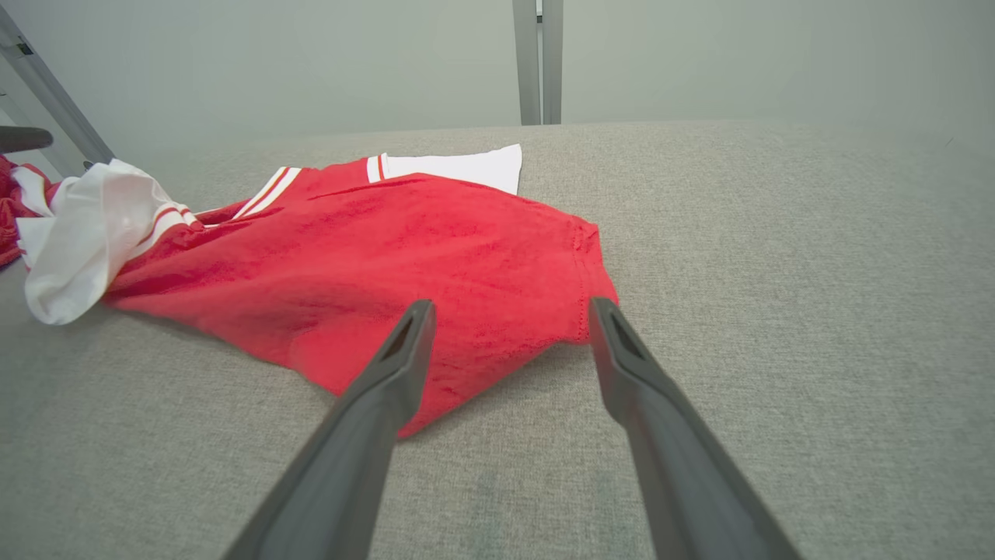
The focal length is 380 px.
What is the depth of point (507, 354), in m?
0.165
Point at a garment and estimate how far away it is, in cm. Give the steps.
Position in the image: (291, 271)
Edges: (320, 384), (414, 174)
Span in pixels = √((414 − 320)² + (384 − 174)²) = 230 px
Actual span ≈ 12.3 cm
Distance = focal length × actual span / span in pixels = 380 × 12.3 / 230 = 20.3 cm
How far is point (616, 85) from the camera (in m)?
0.651
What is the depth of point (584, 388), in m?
0.183
